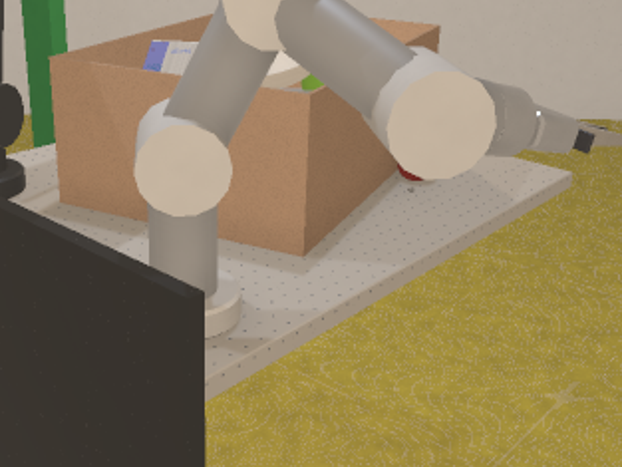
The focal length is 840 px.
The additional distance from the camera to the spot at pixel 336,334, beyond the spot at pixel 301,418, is 0.40m.
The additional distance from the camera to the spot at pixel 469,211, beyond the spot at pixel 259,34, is 0.50m.
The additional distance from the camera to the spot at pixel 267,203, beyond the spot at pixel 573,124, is 0.26m.
